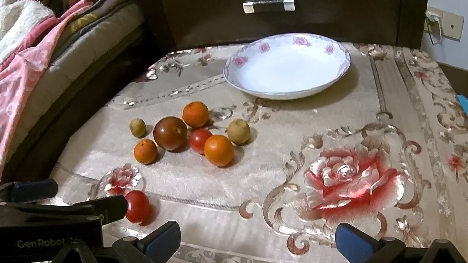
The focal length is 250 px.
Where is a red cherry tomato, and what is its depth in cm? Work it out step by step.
Position in the image: (198, 138)
Edge pixels: (194, 150), (204, 128)
Size in pixels = √((204 − 194)² + (150 − 128)²) = 24 px
Actual size ≈ 2.7 cm
Distance from the camera = focal length × actual size / size in pixels = 250 × 2.7 / 24 = 28.1 cm
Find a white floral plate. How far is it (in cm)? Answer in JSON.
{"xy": [287, 66], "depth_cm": 35.7}
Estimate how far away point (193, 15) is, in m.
0.408
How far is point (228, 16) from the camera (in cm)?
39.7
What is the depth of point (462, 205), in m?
0.173
